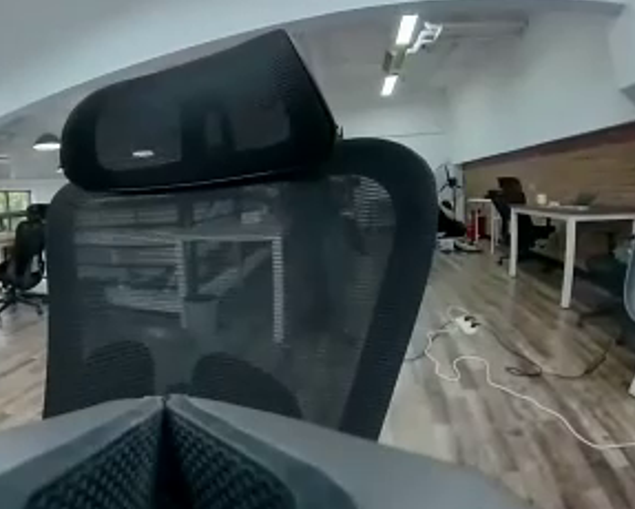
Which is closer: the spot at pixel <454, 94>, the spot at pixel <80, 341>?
The spot at pixel <80, 341>
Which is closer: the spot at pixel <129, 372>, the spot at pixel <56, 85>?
The spot at pixel <129, 372>
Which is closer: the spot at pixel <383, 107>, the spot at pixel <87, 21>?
The spot at pixel <87, 21>
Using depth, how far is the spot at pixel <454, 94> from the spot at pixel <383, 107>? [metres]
Approx. 1.2 metres
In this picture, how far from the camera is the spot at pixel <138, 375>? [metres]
Approx. 0.3 metres
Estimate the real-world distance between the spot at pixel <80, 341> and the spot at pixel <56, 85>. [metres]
Approx. 3.3 metres
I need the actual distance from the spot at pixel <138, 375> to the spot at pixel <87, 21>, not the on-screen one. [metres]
Approx. 3.4 metres
